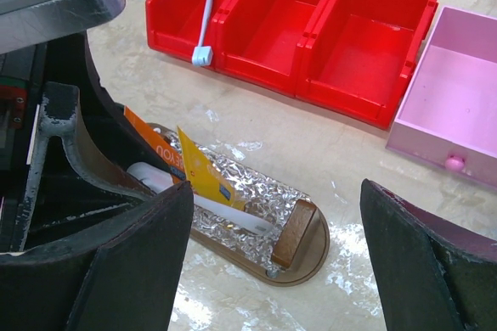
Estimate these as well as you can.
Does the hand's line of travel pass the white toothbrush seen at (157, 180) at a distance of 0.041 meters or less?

No.

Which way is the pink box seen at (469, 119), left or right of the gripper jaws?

Right.

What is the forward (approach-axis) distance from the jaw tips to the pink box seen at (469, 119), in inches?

8.0 inches.

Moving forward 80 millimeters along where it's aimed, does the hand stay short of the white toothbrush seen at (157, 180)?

No.

